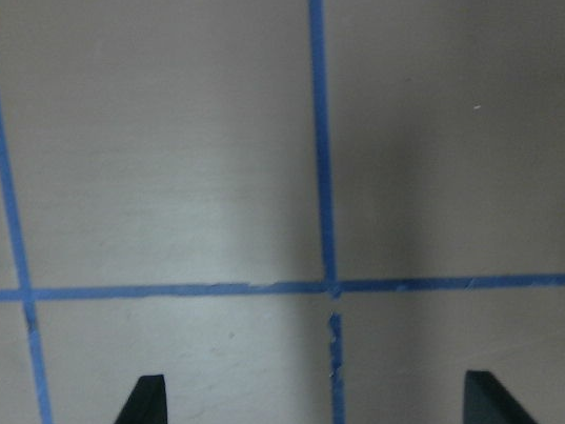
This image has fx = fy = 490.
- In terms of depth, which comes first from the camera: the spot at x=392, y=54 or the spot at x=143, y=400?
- the spot at x=143, y=400
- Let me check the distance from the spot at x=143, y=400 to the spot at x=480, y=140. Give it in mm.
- 302 mm
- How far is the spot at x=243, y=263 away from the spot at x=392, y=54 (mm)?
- 187 mm
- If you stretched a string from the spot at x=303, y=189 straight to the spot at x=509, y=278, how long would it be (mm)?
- 170 mm
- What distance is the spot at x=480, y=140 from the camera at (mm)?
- 351 mm
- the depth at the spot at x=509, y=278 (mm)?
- 370 mm
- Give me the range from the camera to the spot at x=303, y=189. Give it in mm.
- 360 mm
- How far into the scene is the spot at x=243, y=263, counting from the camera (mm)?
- 371 mm
